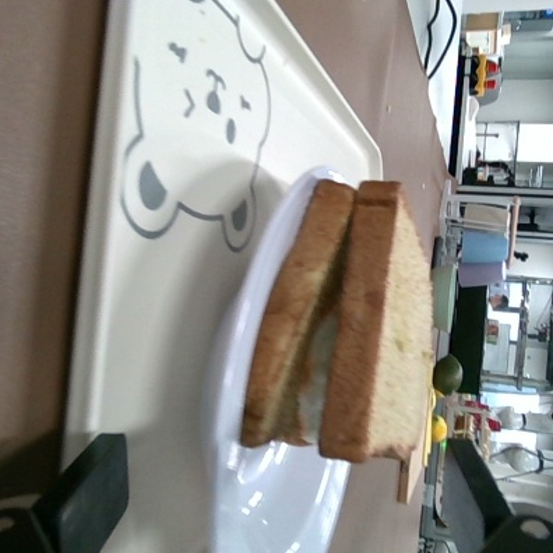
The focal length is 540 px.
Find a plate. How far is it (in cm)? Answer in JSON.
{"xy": [277, 490], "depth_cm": 29.9}
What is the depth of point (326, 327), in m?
0.228
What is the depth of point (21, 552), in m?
0.096
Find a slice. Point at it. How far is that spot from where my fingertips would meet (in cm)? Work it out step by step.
Where the fingertips would meet: at (288, 467), depth ≈ 16.4 cm
Slice: at (305, 295), depth ≈ 22.5 cm
Ahead = object depth − fingertip depth = 22.5 − 16.4 = 6.1 cm
Right of the fingertips ≈ 0.3 cm
Down from the fingertips ≈ -4.9 cm
Distance = √(ahead² + right² + down²) = √(6.1² + 0.3² + (-4.9)²) = 7.8 cm
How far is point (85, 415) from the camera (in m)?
0.158
